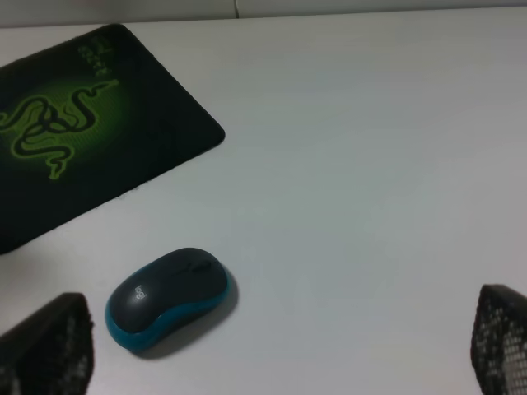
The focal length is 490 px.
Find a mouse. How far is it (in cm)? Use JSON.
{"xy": [173, 291], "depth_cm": 37.3}
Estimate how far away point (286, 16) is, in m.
0.65
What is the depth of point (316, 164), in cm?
48.8
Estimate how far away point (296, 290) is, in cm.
40.5
